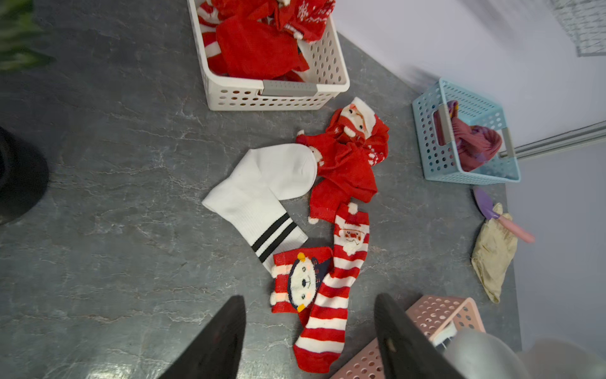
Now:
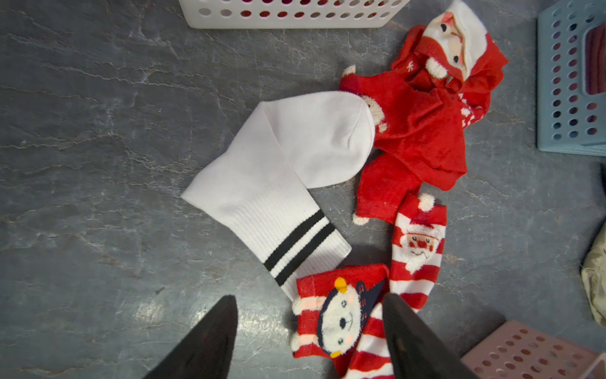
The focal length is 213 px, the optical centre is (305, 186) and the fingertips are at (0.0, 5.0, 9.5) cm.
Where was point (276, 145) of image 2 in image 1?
[259, 173]
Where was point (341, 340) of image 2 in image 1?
[304, 296]
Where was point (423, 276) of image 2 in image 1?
[356, 257]
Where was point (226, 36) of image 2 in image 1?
[229, 114]
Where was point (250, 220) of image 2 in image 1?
[243, 218]
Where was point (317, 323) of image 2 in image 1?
[287, 283]
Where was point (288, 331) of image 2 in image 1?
[268, 294]
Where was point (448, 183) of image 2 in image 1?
[366, 198]
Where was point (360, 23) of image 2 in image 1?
[305, 108]
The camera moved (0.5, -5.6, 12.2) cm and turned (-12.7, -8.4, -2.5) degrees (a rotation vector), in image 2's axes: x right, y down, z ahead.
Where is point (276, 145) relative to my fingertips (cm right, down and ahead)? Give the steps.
In image 1: (259, 173)
Lens distortion: small, but non-square pixels can throw off triangulation
Estimated depth ~ 19.1 cm
Right of the camera ~ -2.6 cm
Down from the camera ~ -3.4 cm
Offset = (right, down, depth) - fingertips = (-2.6, -3.4, 19.1) - (0.0, 5.0, 9.5) = (-2.6, -8.4, 9.6) cm
Between the fingers? no
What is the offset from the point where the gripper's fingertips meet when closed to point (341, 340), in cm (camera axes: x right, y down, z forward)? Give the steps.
In image 1: (304, 296)
Lens distortion: small
With the camera's turn undone = (304, 296) rotated by (12.7, 8.4, 2.5) degrees = (331, 243)
Shift in y = 243 - 340 = -97 px
Pixels from centre = 243 - 186 = 57 px
Depth = (focal length * move down - pixels from centre * move ahead) / shift = (213 * (-5.6) - 57 * 12.2) / (-97) = (-1192.8 - 695.4) / (-97) = -1888.2 / (-97) = 19.5 cm
Right of the camera ~ 3.3 cm
Down from the camera ~ 13.2 cm
Offset = (right, down, depth) - fingertips = (3.3, 13.2, 19.5) - (0.0, 5.0, 9.5) = (3.3, 8.2, 10.0) cm
Between the fingers? no
